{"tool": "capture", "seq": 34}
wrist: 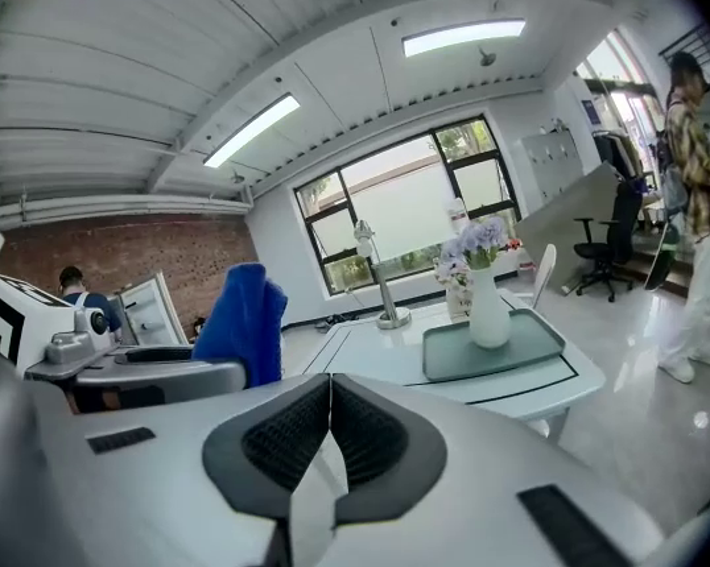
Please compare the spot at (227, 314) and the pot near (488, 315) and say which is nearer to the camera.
The spot at (227, 314).
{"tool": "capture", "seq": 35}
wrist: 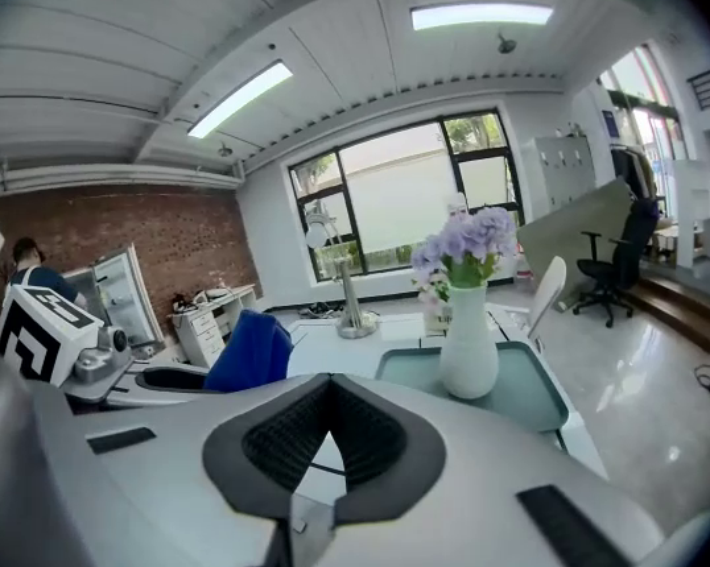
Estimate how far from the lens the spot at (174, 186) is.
Approximately 212 centimeters.
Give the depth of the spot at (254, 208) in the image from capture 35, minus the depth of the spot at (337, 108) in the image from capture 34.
130 centimeters.
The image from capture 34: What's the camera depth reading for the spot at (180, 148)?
Approximately 137 centimeters.
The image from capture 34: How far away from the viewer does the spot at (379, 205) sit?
Approximately 325 centimeters.
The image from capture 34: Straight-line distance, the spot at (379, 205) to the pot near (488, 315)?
Approximately 314 centimeters.
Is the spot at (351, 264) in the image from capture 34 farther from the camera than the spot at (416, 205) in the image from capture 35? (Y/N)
Y.
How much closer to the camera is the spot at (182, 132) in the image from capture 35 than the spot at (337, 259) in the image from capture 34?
211 centimeters.
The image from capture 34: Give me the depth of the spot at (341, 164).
Approximately 315 centimeters.
